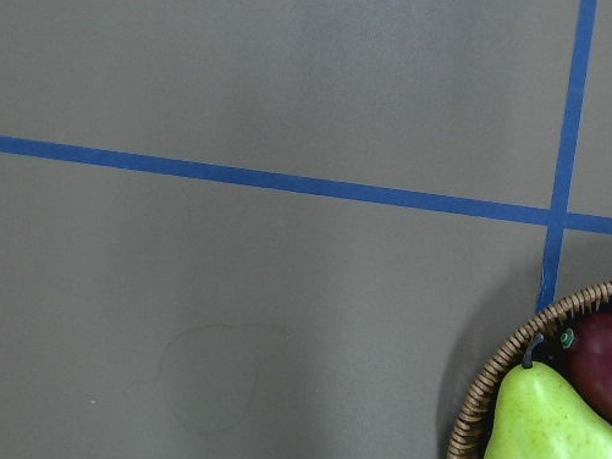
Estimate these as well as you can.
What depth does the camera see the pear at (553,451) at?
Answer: 27.5 cm
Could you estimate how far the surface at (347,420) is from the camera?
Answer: 35.1 cm
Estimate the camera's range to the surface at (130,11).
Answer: 35.6 cm
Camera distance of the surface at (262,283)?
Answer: 35.3 cm
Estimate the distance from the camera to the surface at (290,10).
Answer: 34.9 cm
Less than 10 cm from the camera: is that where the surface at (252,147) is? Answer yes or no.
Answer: no
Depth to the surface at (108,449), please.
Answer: 36.1 cm
